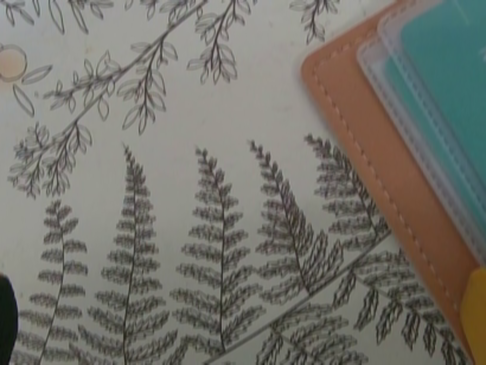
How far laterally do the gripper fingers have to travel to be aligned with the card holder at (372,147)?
0.029 m to the right.
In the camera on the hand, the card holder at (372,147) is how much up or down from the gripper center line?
0.023 m up.
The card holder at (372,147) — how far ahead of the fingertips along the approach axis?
About 0.020 m.
